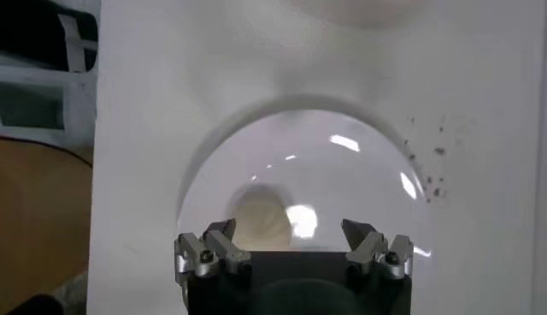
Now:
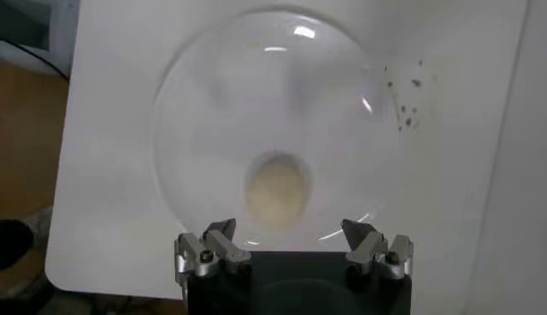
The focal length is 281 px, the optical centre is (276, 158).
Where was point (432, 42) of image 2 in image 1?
[450, 108]
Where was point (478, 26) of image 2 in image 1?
[495, 85]
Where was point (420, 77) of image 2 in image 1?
[444, 145]
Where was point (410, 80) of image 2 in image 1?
[433, 149]
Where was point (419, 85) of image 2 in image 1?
[442, 153]
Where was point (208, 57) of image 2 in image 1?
[227, 164]
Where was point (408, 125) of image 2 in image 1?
[436, 195]
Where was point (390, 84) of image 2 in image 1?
[412, 157]
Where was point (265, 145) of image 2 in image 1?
[292, 240]
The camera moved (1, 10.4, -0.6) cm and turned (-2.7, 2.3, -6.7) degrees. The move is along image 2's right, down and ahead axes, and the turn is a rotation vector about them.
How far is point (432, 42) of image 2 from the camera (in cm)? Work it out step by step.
In image 1: (450, 108)
Lens distortion: small
With the camera's turn undone = (450, 108) rotated by (2.7, -2.3, 6.7) degrees = (441, 115)
Shift in y = 115 - 42 = 73 px
Pixels from centre = 115 - 158 = -43 px
Depth = (focal length × move down - pixels from centre × move ahead) / shift = (281 × 10.4 - (-43) × (-0.6)) / 73 = (2922.4 - 25.8) / 73 = 2896.6 / 73 = 39.7 cm
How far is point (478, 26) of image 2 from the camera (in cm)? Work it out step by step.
In image 1: (495, 85)
Lens distortion: small
With the camera's turn undone = (495, 85) rotated by (2.7, -2.3, 6.7) degrees = (487, 98)
Shift in y = 98 - 26 = 72 px
Pixels from centre = 98 - 158 = -60 px
Depth = (focal length × move down - pixels from centre × move ahead) / shift = (281 × 10.4 - (-60) × (-0.6)) / 72 = (2922.4 - 36) / 72 = 2886.4 / 72 = 40.1 cm
